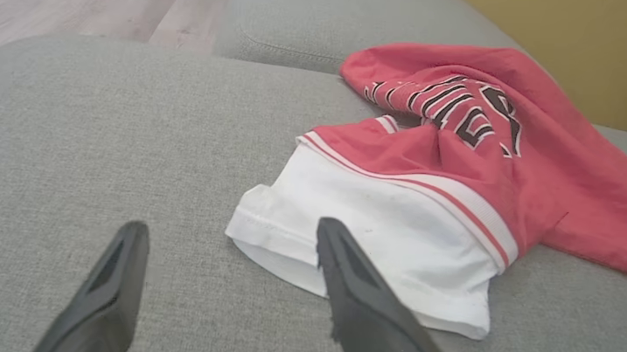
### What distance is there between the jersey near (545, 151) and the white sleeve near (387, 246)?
19.7 cm

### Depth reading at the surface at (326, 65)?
63.4 cm

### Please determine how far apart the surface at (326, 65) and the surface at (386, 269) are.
45.7 cm

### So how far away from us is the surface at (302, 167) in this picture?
28.3 cm

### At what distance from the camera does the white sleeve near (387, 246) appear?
24.1 cm

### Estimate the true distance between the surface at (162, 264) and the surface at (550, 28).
91.2 cm

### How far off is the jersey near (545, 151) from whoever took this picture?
37.0 cm

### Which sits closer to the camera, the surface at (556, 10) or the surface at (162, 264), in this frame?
the surface at (162, 264)

